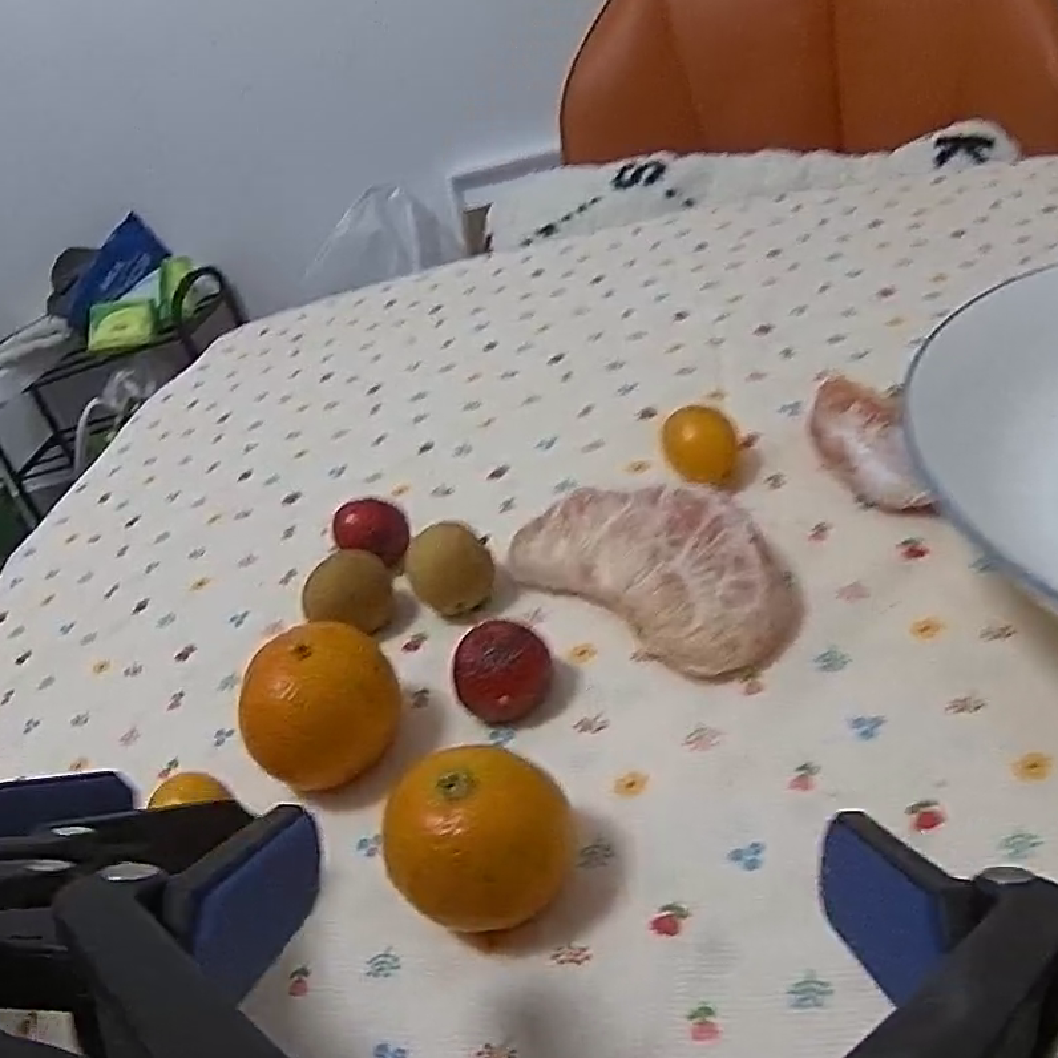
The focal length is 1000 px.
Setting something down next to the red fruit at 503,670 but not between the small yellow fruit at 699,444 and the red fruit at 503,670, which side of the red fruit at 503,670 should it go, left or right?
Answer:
Left.
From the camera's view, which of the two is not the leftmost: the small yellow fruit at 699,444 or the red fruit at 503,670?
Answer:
The small yellow fruit.
